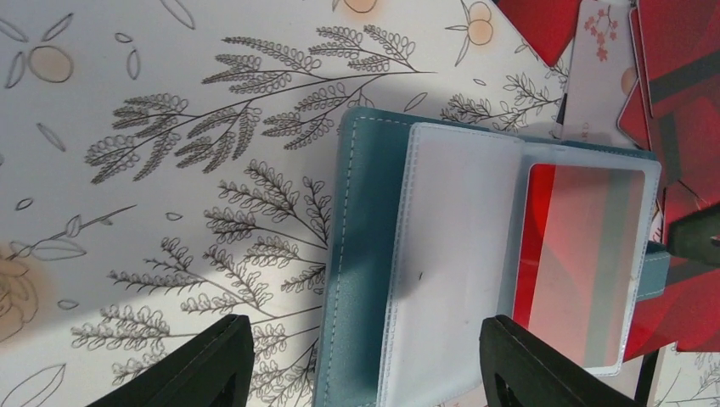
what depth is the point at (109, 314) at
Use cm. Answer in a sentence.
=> The camera is 10.8 cm from the point at (109, 314).
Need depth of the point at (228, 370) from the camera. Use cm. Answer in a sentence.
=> It's about 8.0 cm away.
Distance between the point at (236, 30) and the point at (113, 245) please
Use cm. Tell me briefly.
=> Approximately 7.2 cm.
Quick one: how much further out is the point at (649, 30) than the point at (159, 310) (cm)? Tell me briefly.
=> About 4.8 cm.
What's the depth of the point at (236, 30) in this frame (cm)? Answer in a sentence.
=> It's roughly 10.7 cm from the lens.
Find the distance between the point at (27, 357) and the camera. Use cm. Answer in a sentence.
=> It's 10.3 cm away.
